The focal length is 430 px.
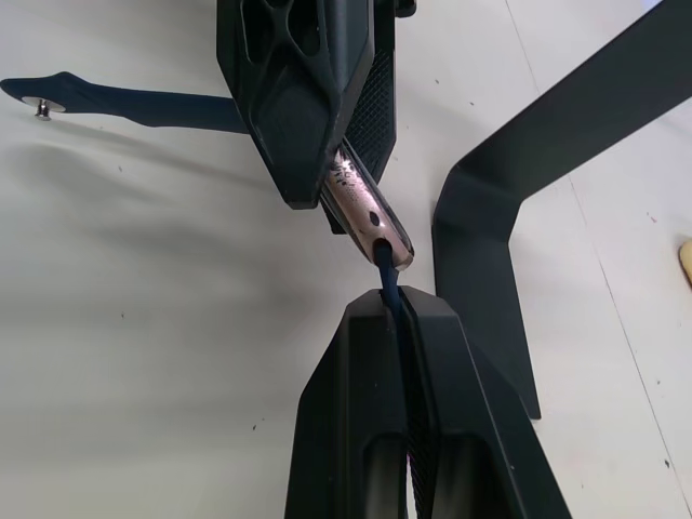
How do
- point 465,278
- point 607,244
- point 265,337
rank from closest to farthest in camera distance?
point 265,337 → point 465,278 → point 607,244

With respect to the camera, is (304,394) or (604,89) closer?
(304,394)

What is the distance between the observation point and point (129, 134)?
16.0cm

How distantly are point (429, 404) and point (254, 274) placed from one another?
0.110 meters

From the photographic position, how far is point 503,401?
64 millimetres

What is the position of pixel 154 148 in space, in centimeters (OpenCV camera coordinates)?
(-7.3, -4.2, 16.2)

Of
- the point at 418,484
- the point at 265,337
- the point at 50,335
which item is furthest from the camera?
the point at 265,337

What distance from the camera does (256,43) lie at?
80mm

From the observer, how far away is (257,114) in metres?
0.082

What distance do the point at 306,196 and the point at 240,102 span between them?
2.2cm

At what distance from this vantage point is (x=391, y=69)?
4.77 inches

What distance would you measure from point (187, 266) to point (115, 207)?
3.2 centimetres

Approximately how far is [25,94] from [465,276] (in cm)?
19.3

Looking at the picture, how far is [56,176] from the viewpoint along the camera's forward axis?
14.1 cm

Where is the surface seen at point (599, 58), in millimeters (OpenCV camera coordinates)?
(96, -75, 158)

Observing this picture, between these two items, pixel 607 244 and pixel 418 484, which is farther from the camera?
pixel 607 244

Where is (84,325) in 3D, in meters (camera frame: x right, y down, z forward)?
(-0.078, 0.020, 0.127)

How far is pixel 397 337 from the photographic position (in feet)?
0.239

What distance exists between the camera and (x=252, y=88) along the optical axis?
0.081 m

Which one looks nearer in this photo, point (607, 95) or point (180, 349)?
point (180, 349)

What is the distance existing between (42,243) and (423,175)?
180 millimetres

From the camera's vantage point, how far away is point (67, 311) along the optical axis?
0.127m

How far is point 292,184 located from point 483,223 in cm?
17.6
